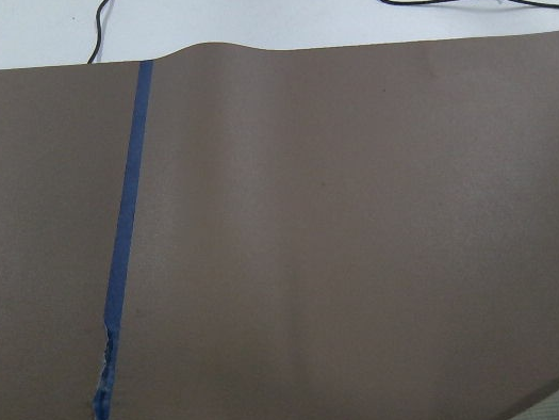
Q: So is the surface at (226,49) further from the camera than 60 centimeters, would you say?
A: no
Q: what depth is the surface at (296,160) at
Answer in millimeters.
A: 317 millimeters
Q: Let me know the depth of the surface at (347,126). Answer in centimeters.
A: 32.8 centimeters
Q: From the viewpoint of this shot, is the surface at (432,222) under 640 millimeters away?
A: yes
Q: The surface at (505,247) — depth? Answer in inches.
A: 10.9 inches
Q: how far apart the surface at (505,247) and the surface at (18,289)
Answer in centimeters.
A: 27.9 centimeters
